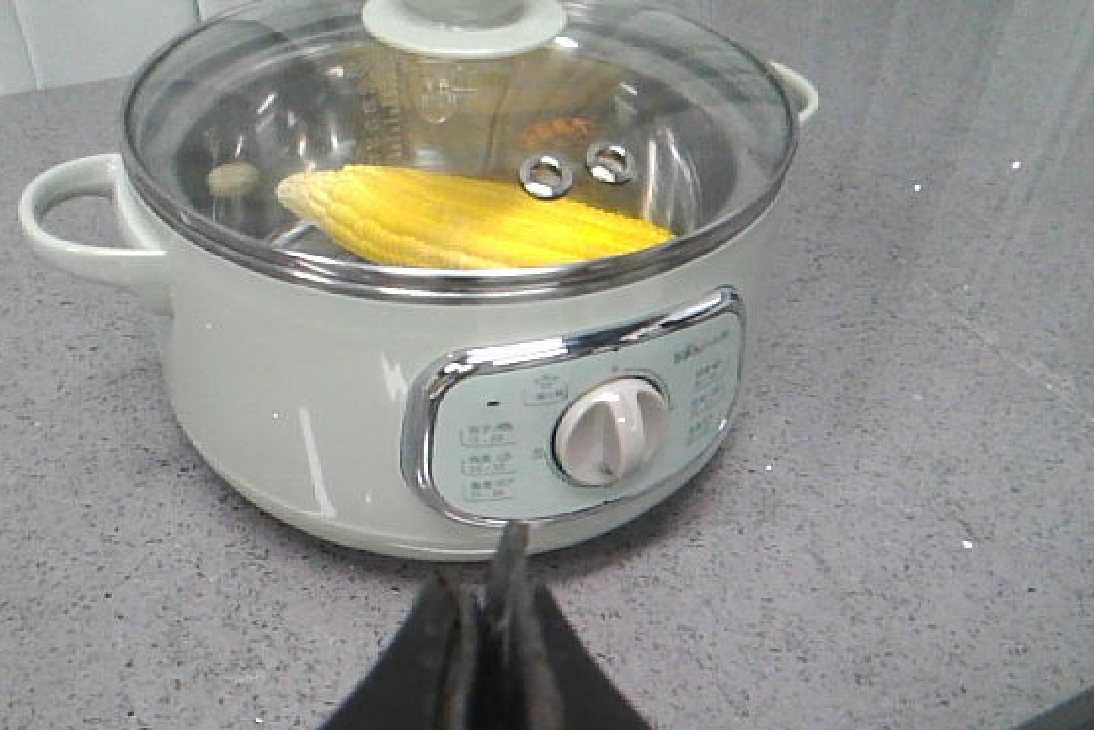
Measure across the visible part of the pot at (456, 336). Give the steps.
True span ≈ 21.1 cm
Edges: (95, 281), (750, 281)
Apparent span = 750 − 95 = 655 px
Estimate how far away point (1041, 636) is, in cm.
34.8
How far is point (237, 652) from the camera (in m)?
0.339
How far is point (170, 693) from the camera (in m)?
0.326
